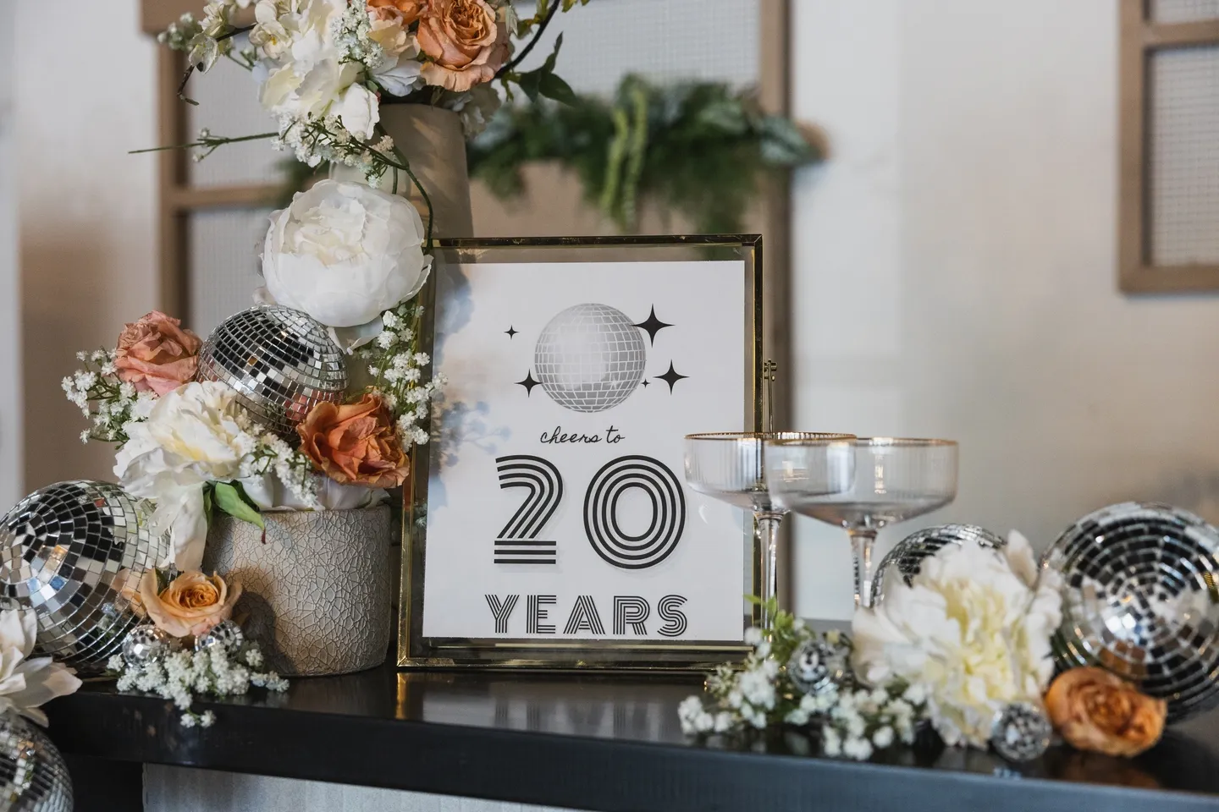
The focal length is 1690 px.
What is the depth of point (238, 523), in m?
1.093
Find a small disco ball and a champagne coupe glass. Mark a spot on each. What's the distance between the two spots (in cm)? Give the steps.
Small disco ball: at (274, 364), depth ≈ 108.1 cm
Champagne coupe glass: at (748, 482), depth ≈ 102.9 cm
Difference across the image ≈ 30.9 cm
Depth difference = 108.1 − 102.9 = 5.2 cm
Distance = √(difference across the image² + depth difference²) = √(30.9² + 5.2²) = 31.3 cm
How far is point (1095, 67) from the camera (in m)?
1.571
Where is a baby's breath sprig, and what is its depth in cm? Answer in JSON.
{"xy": [795, 706], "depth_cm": 96.7}
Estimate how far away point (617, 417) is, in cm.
113.6
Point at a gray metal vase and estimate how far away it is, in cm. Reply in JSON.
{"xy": [311, 586], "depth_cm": 108.7}
